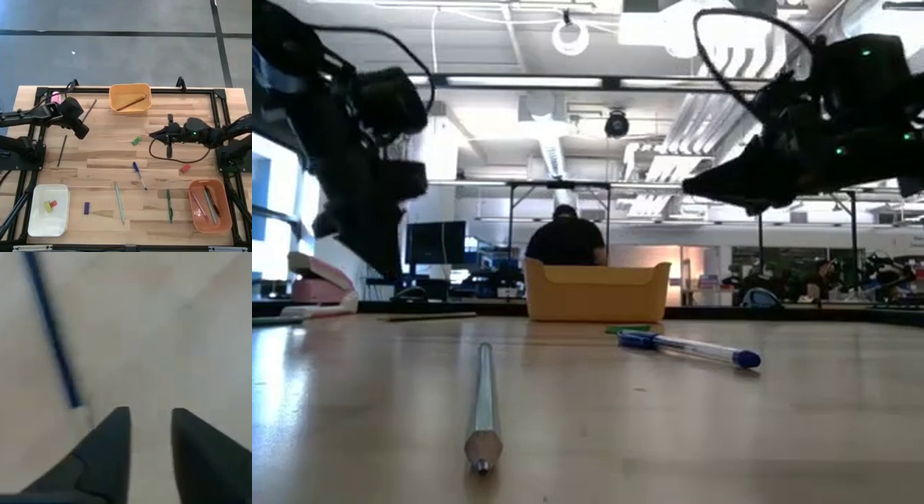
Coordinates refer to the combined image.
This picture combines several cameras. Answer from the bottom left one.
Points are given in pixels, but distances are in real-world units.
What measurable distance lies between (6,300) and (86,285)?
3.5cm

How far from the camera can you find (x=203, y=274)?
162 millimetres

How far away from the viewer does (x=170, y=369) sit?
158 millimetres

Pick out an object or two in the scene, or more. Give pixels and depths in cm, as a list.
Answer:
- dark pencil [43,303]: 15.5 cm

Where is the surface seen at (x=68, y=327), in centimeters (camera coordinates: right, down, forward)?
(-2.5, -2.2, 15.5)

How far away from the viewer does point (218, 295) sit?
0.162 meters

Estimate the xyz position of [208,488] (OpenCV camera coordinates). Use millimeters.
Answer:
(16, 22, 72)

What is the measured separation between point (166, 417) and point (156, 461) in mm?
19

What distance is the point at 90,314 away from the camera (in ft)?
0.511

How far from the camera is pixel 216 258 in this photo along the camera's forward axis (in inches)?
6.43

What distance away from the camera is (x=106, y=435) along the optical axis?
0.084 meters

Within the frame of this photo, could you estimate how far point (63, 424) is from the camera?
0.497 ft

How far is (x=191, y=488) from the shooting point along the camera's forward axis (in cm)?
8.2

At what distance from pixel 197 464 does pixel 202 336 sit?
93 millimetres

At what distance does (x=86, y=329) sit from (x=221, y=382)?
64 millimetres
